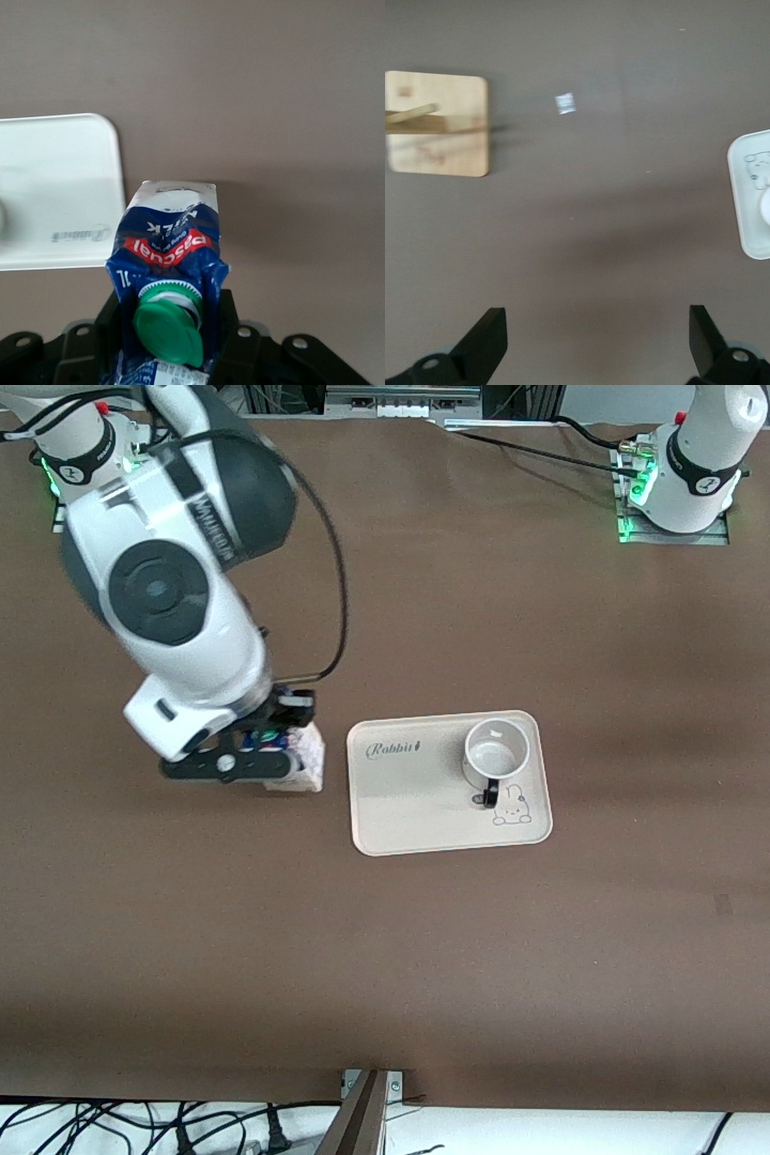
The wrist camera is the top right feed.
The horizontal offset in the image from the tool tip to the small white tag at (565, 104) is 7.7 cm to the left.
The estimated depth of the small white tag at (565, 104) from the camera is 50.4 cm.
